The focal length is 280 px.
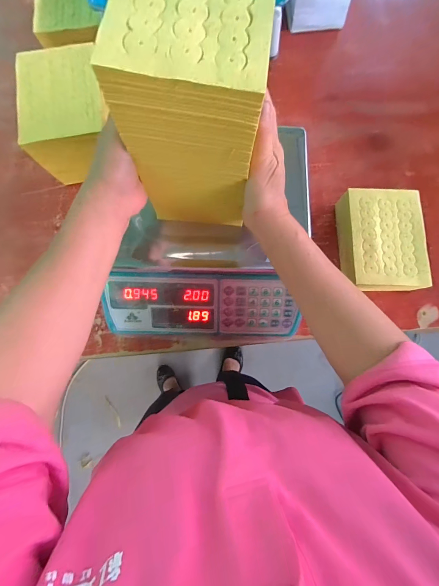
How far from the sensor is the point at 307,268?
0.30 metres

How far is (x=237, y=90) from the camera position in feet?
0.60

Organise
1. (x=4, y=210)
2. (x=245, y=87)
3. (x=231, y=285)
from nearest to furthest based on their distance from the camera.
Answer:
(x=245, y=87), (x=231, y=285), (x=4, y=210)

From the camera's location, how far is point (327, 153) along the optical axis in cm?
49.0

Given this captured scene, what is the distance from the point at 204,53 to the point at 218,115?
0.04 meters

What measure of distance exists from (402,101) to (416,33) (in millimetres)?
197

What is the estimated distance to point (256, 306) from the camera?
16.13 inches

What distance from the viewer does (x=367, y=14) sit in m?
0.53

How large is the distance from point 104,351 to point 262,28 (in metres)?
0.46

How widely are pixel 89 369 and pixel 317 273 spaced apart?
1.26 m

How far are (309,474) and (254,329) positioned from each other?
235 millimetres

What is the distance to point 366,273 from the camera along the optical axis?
1.340 ft

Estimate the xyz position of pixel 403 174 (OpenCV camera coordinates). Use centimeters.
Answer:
(34.8, -22.3, 48.6)

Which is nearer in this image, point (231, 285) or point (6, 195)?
point (231, 285)

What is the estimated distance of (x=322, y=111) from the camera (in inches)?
19.67

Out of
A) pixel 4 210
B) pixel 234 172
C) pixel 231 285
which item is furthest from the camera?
pixel 4 210

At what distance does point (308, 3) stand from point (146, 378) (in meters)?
1.35

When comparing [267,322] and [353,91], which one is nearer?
[267,322]

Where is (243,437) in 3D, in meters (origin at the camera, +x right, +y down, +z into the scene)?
(0.022, 0.122, 0.244)

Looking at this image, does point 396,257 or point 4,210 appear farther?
point 4,210

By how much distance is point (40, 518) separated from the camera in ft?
0.65

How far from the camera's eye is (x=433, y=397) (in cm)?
24.7

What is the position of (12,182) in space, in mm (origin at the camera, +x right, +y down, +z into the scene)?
(-367, -199, 505)
